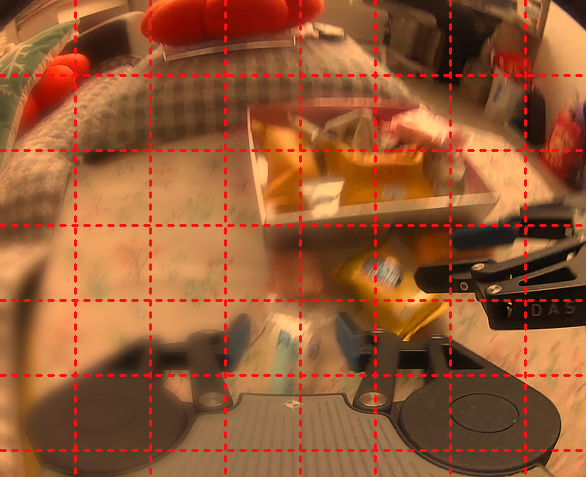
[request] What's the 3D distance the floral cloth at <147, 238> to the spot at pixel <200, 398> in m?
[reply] 0.220 m
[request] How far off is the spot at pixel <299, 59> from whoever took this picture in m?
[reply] 0.346 m
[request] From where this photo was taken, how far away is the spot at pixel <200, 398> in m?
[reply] 0.061 m
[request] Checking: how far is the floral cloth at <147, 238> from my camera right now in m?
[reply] 0.239 m
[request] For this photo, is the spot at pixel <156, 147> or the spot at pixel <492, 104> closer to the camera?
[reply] the spot at pixel <156, 147>
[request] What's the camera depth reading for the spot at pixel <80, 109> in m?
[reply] 0.316 m
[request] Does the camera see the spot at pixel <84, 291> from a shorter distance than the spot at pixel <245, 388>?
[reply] no
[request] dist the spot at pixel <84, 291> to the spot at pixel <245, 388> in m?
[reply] 0.178 m
